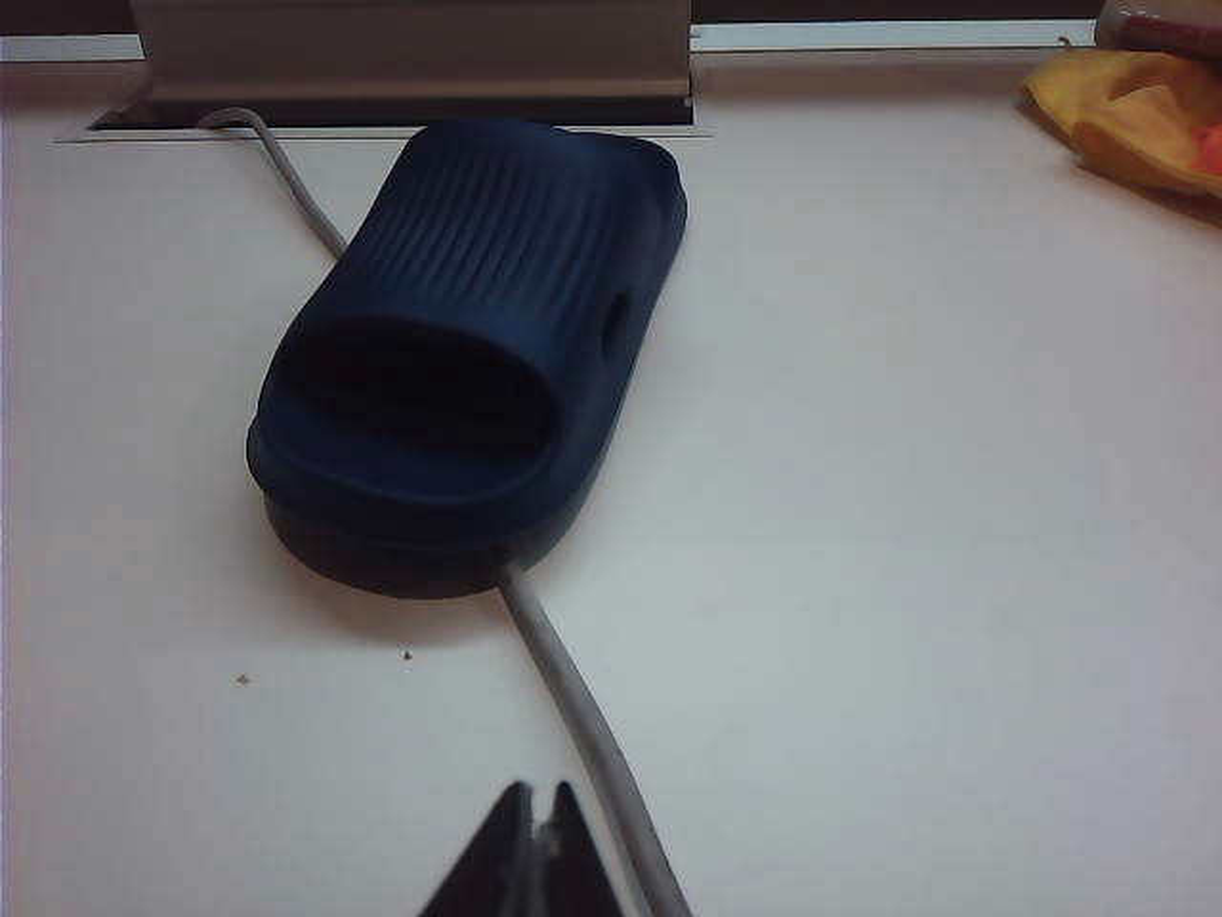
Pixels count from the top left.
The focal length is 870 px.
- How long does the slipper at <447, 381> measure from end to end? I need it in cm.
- 16 cm
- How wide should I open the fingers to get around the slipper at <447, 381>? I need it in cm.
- 10 cm
